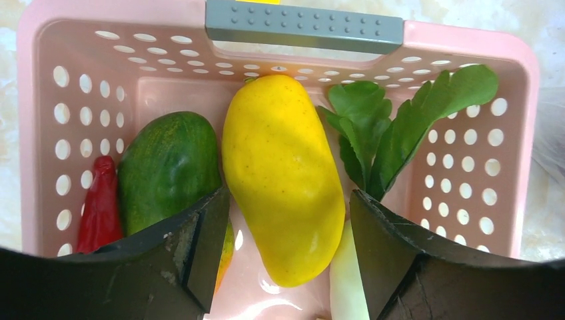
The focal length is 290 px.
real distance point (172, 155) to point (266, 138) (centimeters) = 4.7
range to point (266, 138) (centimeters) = 14.4
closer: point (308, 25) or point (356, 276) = point (308, 25)
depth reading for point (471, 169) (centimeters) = 15.4
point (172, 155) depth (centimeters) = 14.0
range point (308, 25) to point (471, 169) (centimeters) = 11.6
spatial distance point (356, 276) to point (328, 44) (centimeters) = 12.5
